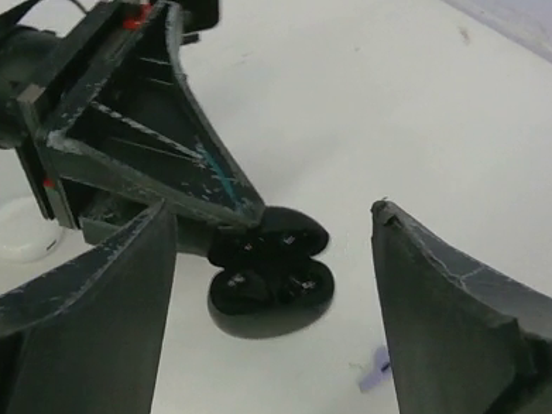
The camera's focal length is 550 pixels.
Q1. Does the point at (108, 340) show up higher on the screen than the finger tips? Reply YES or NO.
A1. NO

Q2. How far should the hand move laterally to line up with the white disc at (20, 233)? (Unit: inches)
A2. left 6.8 inches

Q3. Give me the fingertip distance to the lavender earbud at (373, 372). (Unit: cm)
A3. 23.6 centimeters

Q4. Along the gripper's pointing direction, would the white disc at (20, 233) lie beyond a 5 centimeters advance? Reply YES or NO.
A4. YES

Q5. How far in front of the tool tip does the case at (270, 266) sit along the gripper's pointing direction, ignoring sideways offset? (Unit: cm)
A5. 1.5 centimeters

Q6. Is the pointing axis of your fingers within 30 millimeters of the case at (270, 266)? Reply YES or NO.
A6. NO

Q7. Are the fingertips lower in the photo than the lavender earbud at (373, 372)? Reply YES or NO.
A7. NO

